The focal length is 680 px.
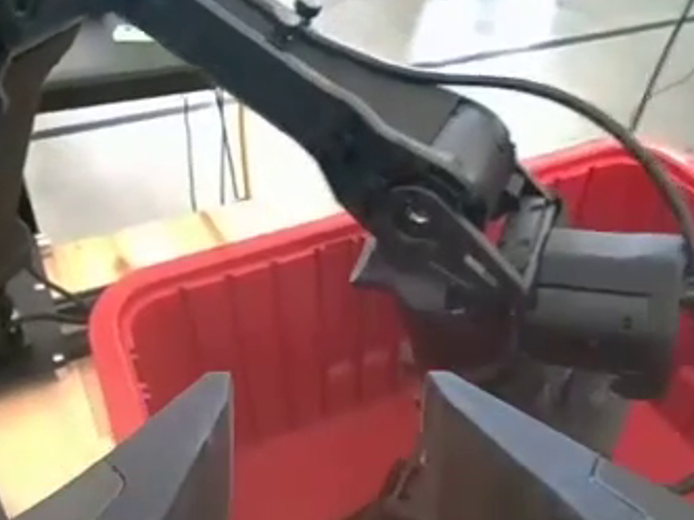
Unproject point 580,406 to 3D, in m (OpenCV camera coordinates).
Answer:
(0.122, 0.078, 0.374)

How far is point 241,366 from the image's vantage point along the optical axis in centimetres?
49.1

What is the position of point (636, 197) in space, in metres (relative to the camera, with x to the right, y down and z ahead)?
(0.217, -0.047, 0.542)

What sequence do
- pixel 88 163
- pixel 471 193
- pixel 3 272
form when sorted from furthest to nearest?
pixel 88 163 → pixel 3 272 → pixel 471 193

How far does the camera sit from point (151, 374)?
438 mm

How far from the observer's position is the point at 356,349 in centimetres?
54.3

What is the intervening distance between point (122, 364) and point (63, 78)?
0.535 metres

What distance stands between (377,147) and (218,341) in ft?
0.726

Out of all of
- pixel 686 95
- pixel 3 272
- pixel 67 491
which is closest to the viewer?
pixel 67 491

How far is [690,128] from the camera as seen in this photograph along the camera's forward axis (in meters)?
2.792

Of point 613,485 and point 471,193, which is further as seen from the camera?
point 471,193

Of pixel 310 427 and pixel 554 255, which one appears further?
pixel 310 427

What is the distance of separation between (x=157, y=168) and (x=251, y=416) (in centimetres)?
208.0

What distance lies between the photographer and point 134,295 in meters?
0.416

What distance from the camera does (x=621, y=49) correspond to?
3436 millimetres

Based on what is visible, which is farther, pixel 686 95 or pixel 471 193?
pixel 686 95

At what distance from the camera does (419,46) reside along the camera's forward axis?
3367 mm

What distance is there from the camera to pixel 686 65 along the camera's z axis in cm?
325.8

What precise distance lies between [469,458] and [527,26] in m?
3.854

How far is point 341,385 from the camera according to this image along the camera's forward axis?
1.832 feet

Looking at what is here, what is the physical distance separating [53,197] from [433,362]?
86.84 inches

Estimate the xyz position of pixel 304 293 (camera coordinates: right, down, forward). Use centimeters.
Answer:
(-3.2, 2.4, 48.2)

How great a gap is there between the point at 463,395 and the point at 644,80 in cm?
340.9
